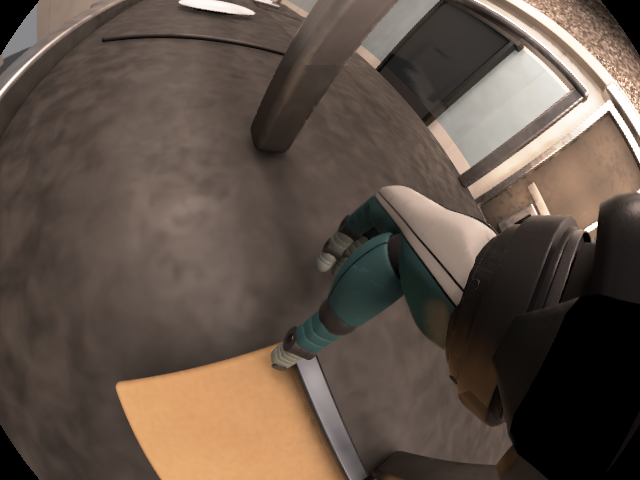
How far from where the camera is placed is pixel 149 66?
217 mm

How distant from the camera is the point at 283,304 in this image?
0.628 feet

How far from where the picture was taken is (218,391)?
0.369 ft

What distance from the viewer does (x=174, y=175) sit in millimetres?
184

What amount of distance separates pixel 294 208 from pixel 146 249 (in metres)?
0.158

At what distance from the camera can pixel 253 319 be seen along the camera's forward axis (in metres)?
0.172

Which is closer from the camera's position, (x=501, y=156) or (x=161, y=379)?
(x=161, y=379)

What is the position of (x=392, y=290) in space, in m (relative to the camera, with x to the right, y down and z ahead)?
(0.030, 0.021, 0.086)

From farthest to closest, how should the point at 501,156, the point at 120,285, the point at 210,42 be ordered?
the point at 501,156
the point at 210,42
the point at 120,285

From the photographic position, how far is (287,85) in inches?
6.91

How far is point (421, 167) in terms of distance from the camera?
52.3 cm

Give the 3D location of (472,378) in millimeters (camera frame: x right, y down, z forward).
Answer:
(34, 31, 35)

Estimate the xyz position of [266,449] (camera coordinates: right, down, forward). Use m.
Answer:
(-0.038, 0.149, 0.105)

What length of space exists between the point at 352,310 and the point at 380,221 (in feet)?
0.156

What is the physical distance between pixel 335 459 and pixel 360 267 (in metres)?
0.158

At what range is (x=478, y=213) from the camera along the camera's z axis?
2.263 feet

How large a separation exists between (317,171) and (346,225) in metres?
0.152

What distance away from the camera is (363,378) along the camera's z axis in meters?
0.195

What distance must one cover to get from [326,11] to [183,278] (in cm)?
25.0

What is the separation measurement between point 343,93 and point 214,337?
0.595 m

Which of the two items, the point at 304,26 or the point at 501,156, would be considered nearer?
the point at 304,26

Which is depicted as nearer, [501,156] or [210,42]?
[210,42]

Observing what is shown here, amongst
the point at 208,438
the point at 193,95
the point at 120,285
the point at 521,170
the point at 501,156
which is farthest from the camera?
the point at 521,170
